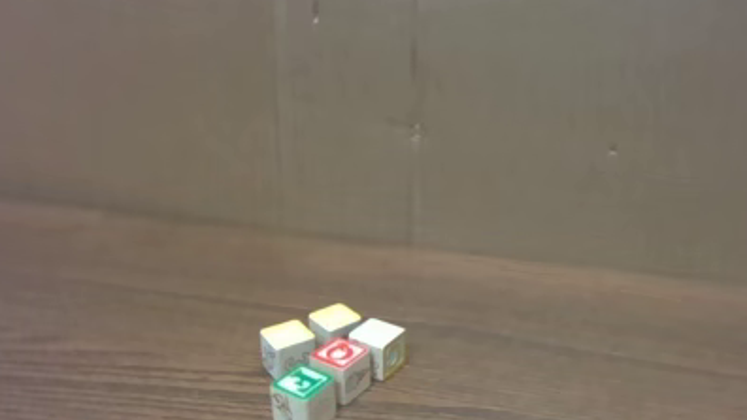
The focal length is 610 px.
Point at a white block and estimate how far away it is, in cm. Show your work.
Position in the image: (383, 336)
Edge pixels: (368, 319), (397, 367)
Apparent size = √((397 − 368)² + (367 − 319)²) = 56 px
True size ≈ 4.1 cm
Distance from the camera = focal length × true size / apparent size = 610 × 4.1 / 56 = 44.7 cm
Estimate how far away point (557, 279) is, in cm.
58.8
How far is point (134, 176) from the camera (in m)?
0.720
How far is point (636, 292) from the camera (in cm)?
56.6
